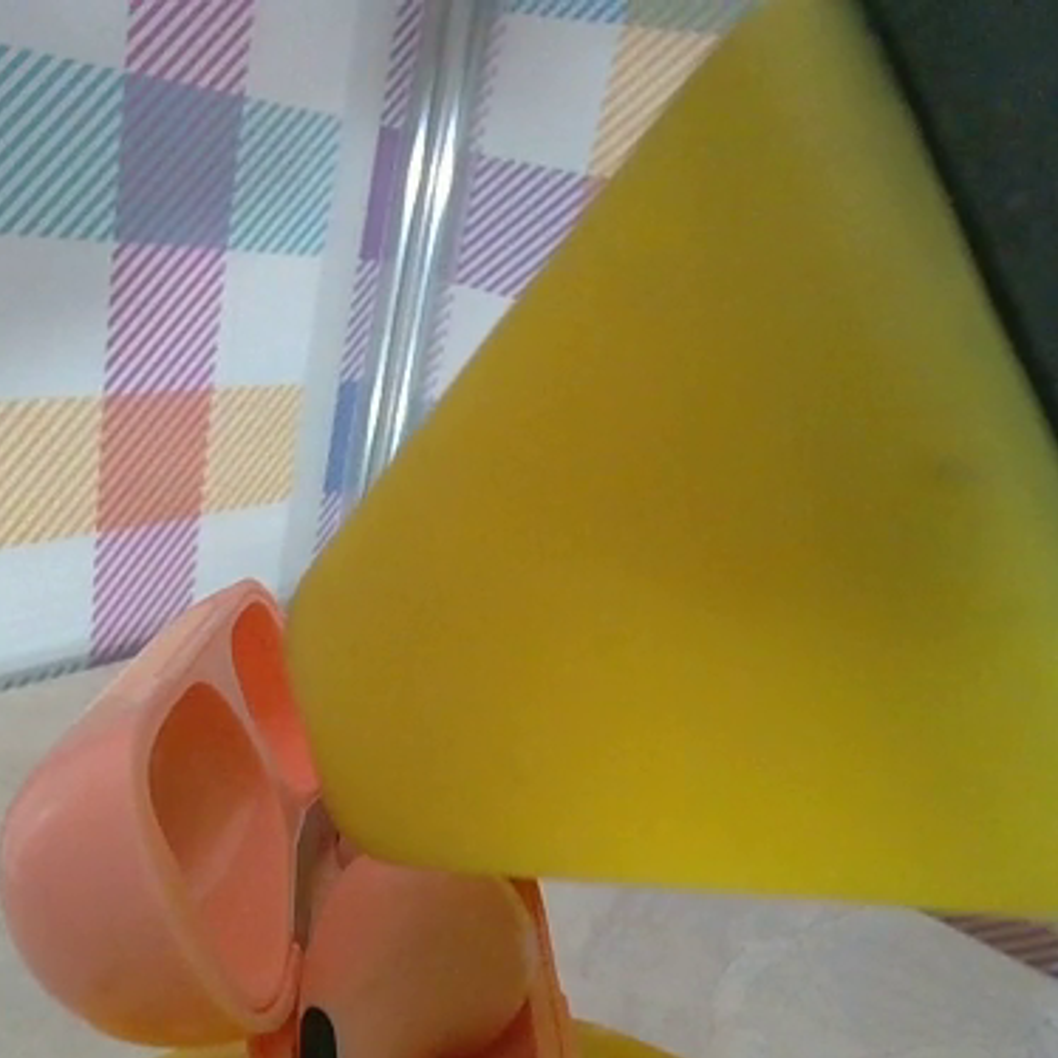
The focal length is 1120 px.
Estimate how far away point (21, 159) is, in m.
0.576
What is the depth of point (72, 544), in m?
0.697
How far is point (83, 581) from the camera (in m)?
0.714
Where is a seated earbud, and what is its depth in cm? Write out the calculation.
Pixel: (422, 960)
Edge pixels: (305, 971), (523, 1006)
Span in pixels = √((523 - 305)² + (1006 - 971)²) = 221 px
Real span ≈ 1.4 cm
Depth = focal length × real span / span in pixels = 1120 × 1.4 / 221 = 7.1 cm
